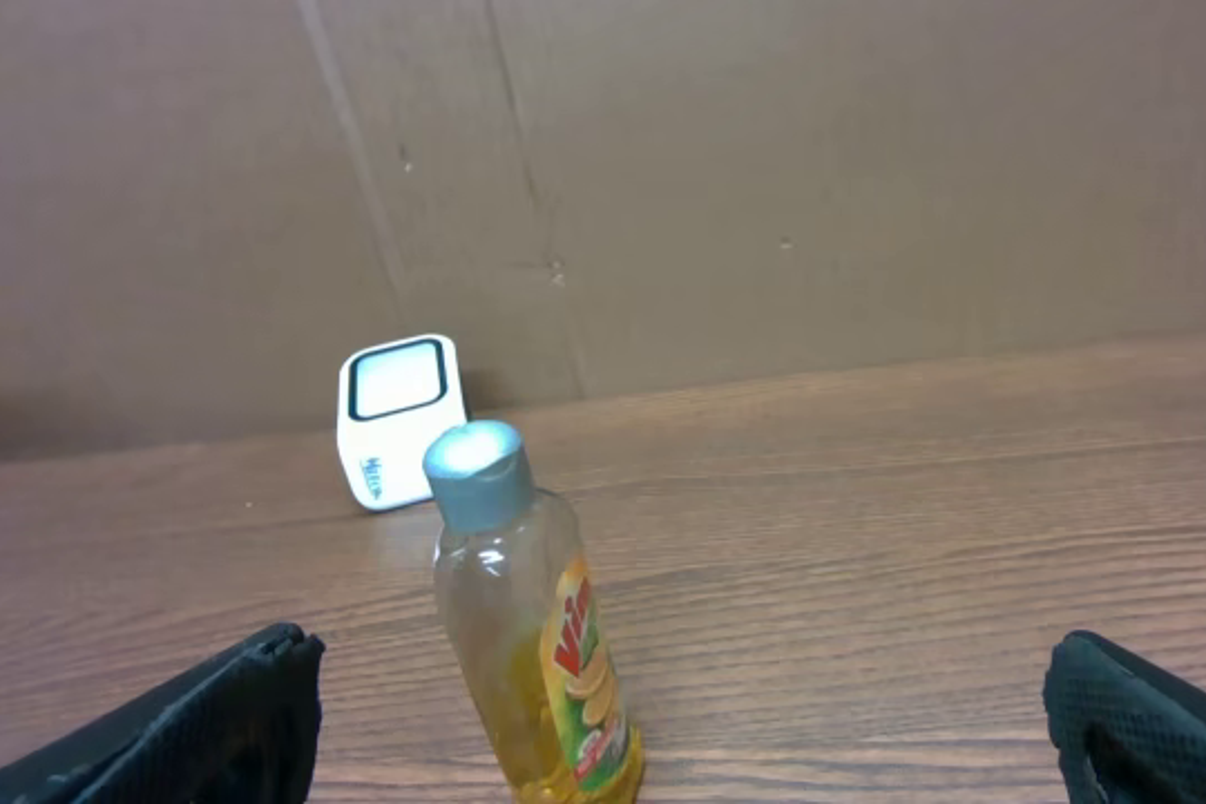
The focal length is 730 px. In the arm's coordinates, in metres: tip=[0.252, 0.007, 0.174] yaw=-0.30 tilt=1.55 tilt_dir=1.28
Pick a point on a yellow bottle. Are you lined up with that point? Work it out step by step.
Yellow bottle: at (517, 601)
Spot straight below the gripper: below the picture
Error right in the picture ≈ -0.071 m
Error up in the picture ≈ 0.109 m
Picture right, in the arm's axes = (cos(yaw), sin(yaw)) = (cos(-0.30), sin(-0.30)) = (0.955, -0.296)
Picture up, in the arm's axes = (-sin(yaw), cos(yaw)) = (0.296, 0.955)
Move = error right × picture right + error up × picture up = -0.071 × (0.955, -0.296) + 0.109 × (0.296, 0.955) = (-0.036, 0.125) m
Target = tip + move = (0.252, 0.007) + (-0.036, 0.125) = (0.216, 0.132) m
Length of the move = √((-0.036)² + 0.125²) = 0.130 m
Lined up (within 0.02 m)? 0.130 ≥ 0.02, so no
